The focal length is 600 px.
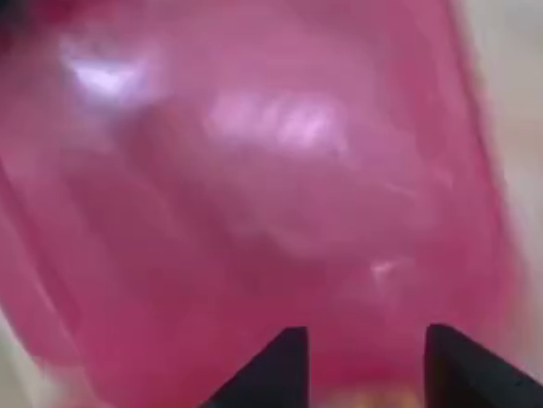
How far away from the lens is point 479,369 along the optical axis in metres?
0.080

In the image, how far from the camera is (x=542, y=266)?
0.800 ft

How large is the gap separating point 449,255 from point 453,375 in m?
0.144

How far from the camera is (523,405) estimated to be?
0.069 meters

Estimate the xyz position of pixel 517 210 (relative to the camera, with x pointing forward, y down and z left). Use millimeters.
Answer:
(260, 3, -109)

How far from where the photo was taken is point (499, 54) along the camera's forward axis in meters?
0.303

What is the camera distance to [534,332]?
0.232 m

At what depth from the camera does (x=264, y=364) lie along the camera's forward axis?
0.280ft

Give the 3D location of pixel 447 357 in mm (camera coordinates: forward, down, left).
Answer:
(85, 22, -26)

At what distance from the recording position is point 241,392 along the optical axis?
0.076 metres

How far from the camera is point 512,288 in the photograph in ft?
0.784

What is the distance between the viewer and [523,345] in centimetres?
23.1

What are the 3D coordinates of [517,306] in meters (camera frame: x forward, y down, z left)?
(0.239, 0.042, -0.101)
